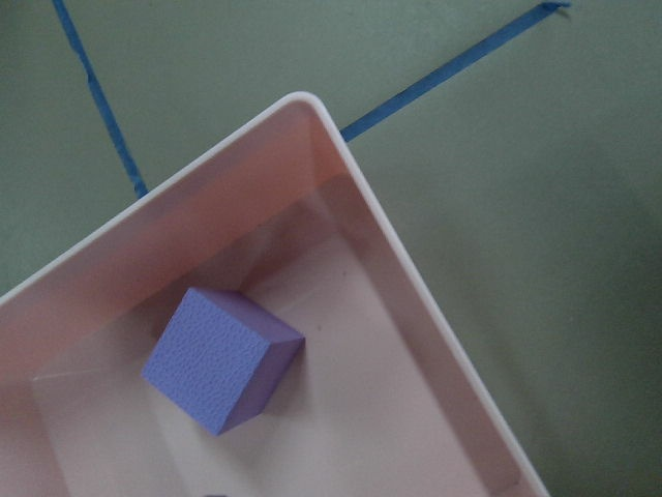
The direct distance between the surface at x=128, y=185 and the surface at x=127, y=74 works out to 9.3 centimeters.
In camera coordinates, the surface at x=353, y=331 has a depth of 31.6 centimeters.
Of the surface at x=127, y=74 and the surface at x=168, y=211, the one in front from the camera's view is the surface at x=168, y=211.
From the lens, the surface at x=540, y=315 is about 29.0 centimeters away.
Comparing the surface at x=302, y=129 with the surface at x=2, y=230, the nearer to the camera is the surface at x=302, y=129.
The direct distance between the surface at x=353, y=331 and the surface at x=2, y=230 works out to 31.6 centimeters.
